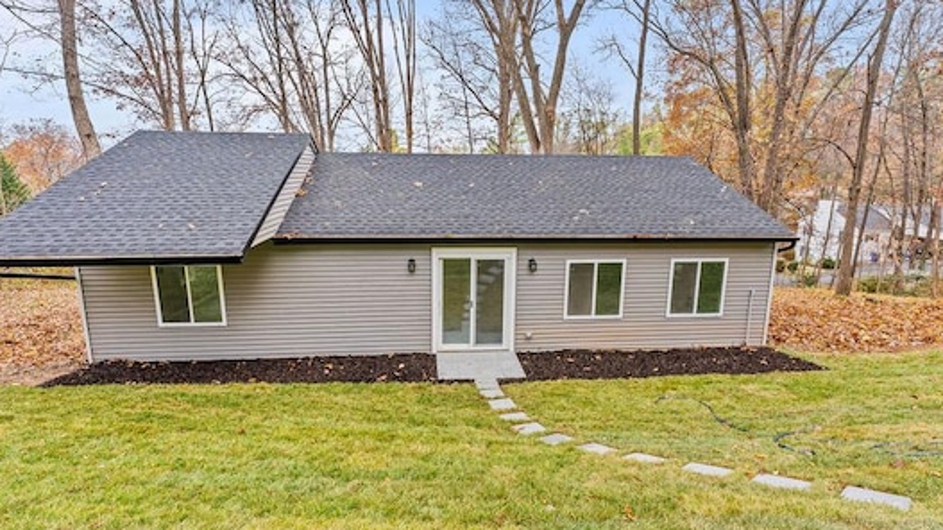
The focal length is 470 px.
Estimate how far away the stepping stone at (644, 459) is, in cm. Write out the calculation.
Edges: (625, 455), (664, 462)
Real size ≈ 33.2 cm
Size in pixels = sqrt((664 - 625)^2 + (462 - 455)^2) = 40 px
Distance = focal length * real size / size in pixels = 470 * 33.2 / 40 = 390.1 cm
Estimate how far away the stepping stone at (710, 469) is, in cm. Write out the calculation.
Edges: (683, 466), (730, 474)
Real size ≈ 37.1 cm
Size in pixels = sqrt((730 - 683)^2 + (474 - 466)^2) = 48 px
Distance = focal length * real size / size in pixels = 470 * 37.1 / 48 = 363.3 cm
